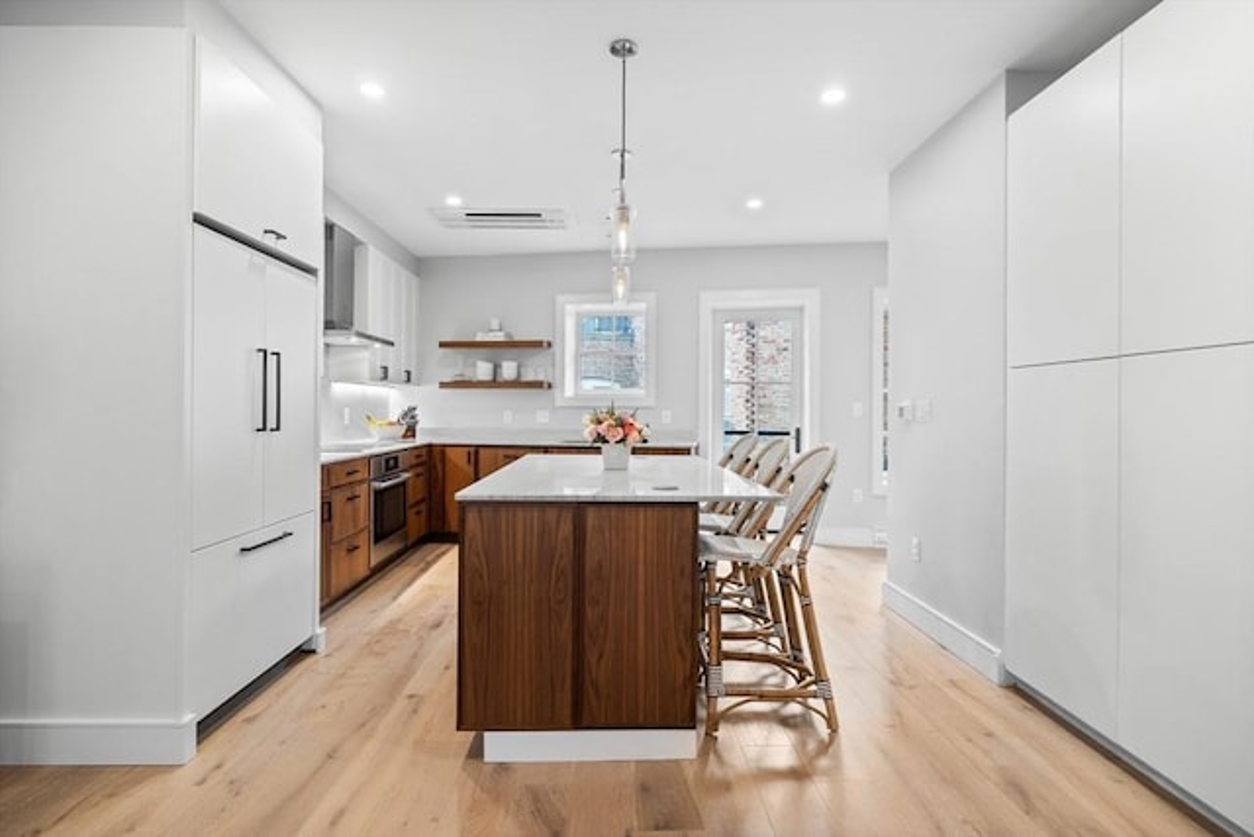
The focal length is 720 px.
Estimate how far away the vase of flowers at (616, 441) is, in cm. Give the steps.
Opposite edges: (613, 406), (613, 470)
Actual size ≈ 27.9 cm
Size in the image = 470 - 406 = 64 px
Distance from the camera = focal length * actual size / size in the image = 720 * 27.9 / 64 = 313.9 cm
